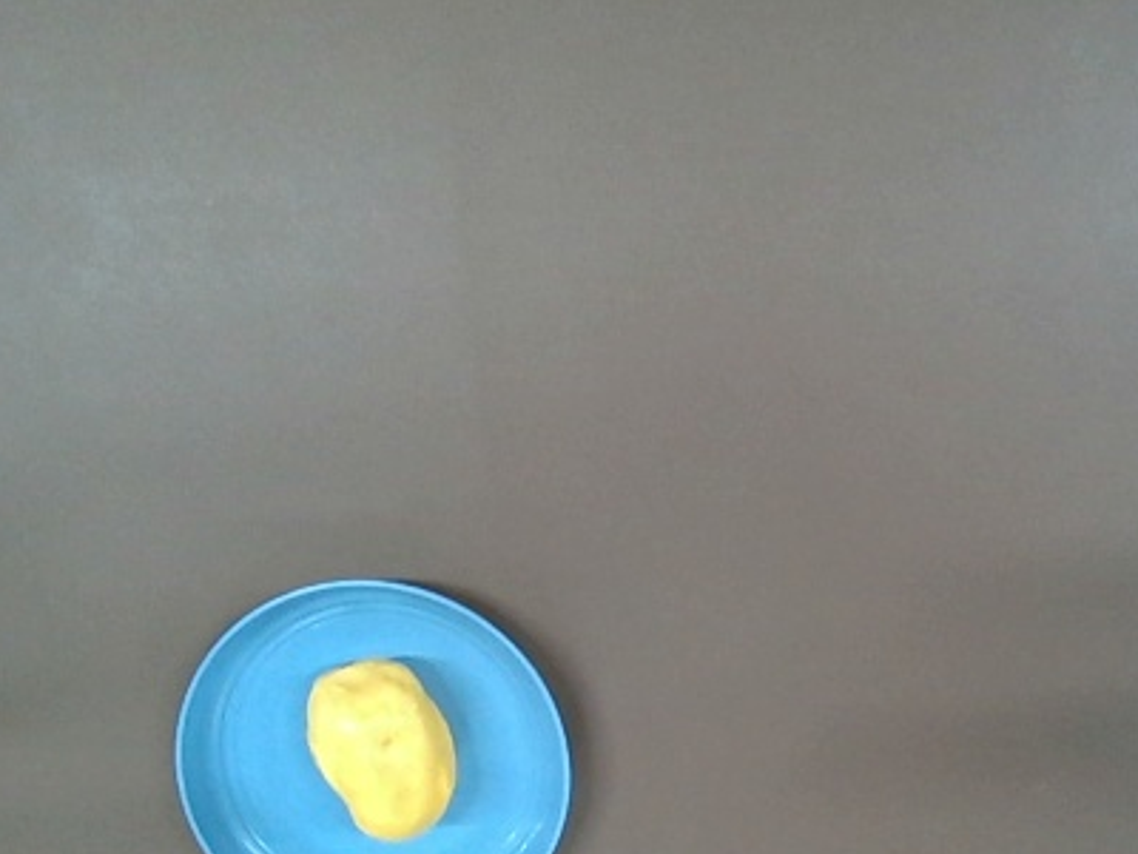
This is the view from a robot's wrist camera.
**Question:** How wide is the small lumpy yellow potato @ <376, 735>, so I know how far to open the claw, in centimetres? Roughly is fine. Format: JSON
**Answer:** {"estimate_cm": 6}

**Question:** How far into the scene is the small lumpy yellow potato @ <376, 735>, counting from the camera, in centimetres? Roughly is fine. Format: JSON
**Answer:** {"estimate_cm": 52}

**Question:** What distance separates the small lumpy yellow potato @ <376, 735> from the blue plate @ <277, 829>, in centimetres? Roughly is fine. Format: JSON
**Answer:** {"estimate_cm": 11}

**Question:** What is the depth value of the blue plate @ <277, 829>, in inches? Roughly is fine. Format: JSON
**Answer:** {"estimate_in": 23}

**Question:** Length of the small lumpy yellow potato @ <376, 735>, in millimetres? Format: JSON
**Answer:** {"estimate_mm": 88}

